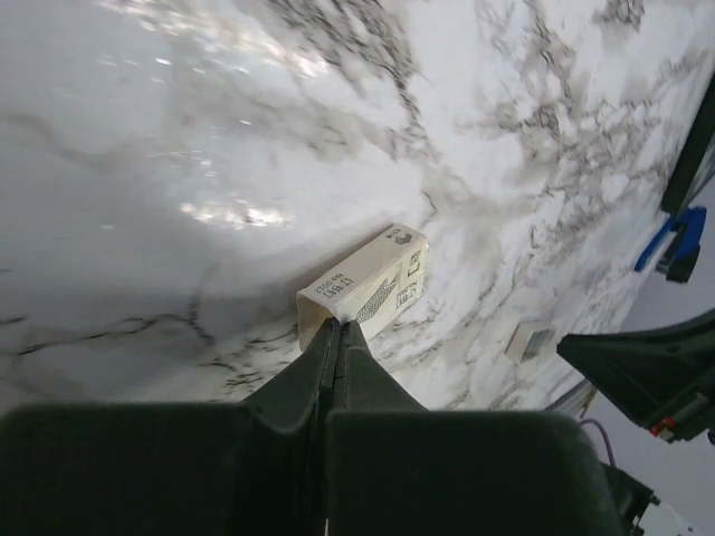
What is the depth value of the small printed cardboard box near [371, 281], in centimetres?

Somewhere near 15 centimetres.

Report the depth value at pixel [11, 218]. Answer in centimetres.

Roughly 9 centimetres from the viewpoint.

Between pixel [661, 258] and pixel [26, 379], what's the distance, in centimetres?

approx 72 centimetres

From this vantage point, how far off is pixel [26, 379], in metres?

It's 0.10 metres away.

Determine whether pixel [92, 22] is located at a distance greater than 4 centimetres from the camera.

Yes

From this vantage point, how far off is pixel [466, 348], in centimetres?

About 29 centimetres.

